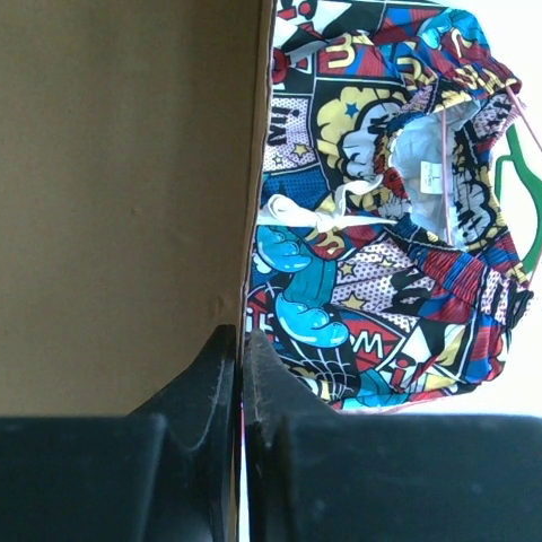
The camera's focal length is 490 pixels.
<question>Exercise: find the lateral displacement from the fingertips to the cardboard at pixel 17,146. (Unit: cm)</question>
<answer>left: 7.8</answer>
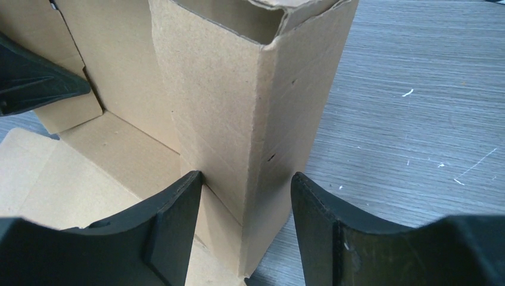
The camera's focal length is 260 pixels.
<question>Exercise: find the lateral displacement from the fingertips to the cardboard at pixel 249,53. (Unit: cm)</question>
<answer>right: 0.3</answer>
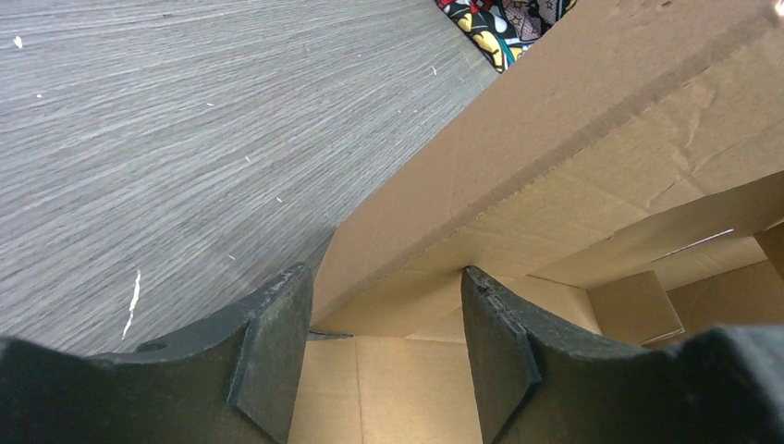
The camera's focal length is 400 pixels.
<question>Exercise: find the lateral displacement from the fingertips to the cardboard at pixel 635,133. (Unit: cm)</question>
<answer>right: 6.5</answer>
